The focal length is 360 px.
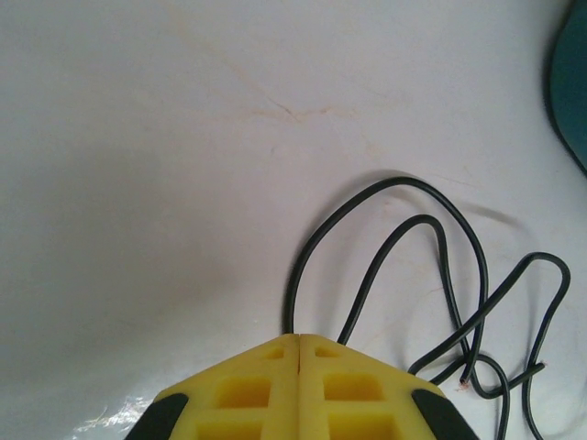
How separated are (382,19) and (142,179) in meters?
0.10

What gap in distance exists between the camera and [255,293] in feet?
0.37

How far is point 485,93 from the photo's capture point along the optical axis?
0.16m

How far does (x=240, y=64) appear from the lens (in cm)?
10.6

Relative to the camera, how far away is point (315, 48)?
0.383ft

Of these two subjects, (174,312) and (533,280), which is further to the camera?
(533,280)

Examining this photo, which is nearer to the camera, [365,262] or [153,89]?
[153,89]

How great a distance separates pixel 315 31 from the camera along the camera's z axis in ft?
0.38

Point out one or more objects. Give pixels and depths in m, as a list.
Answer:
- bench (183, 183): 0.101 m

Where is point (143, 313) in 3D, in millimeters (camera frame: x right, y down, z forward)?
(-42, 26, 99)

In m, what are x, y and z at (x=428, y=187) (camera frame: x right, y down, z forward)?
(0.053, -0.013, 0.142)

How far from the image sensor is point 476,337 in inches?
6.34

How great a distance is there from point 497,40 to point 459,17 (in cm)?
2.5

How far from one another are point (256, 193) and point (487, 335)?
0.14 meters

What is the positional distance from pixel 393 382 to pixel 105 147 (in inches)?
3.39

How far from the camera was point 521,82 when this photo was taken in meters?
0.17

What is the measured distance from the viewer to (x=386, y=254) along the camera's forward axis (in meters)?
0.14

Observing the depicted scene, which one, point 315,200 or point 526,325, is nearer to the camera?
point 315,200
